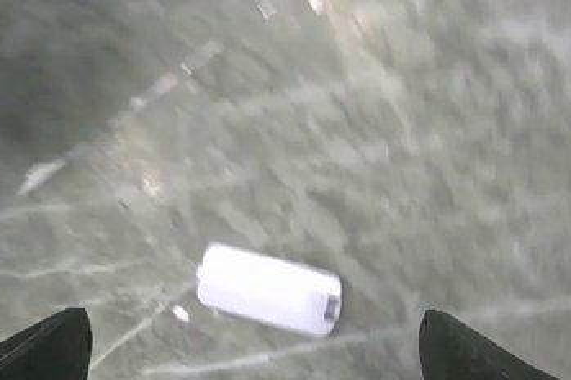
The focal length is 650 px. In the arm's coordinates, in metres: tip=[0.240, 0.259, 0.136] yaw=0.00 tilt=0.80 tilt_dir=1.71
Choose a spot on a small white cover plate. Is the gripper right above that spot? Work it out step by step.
Small white cover plate: pixel (270, 289)
Where the gripper would land: (305, 266)
Offset right in the image ≈ -0.015 m
Offset up in the image ≈ -0.010 m
Image right, in the arm's axes = (cos(yaw), sin(yaw)) = (cos(0.00), sin(0.00)) = (1.000, 0.000)
Image up, in the arm's axes = (-sin(yaw), cos(yaw)) = (0.000, 1.000)
Move = offset right × image right + offset up × image up = -0.015 × (1.000, 0.000) + (-0.010) × (0.000, 1.000) = (-0.015, -0.010) m
Target = tip + move = (0.240, 0.259) + (-0.015, -0.010) = (0.225, 0.249) m
Length of the move = √((-0.015)² + (-0.010)²) = 0.018 m
Lined up (within 0.02 m)? 0.018 < 0.02, so yes
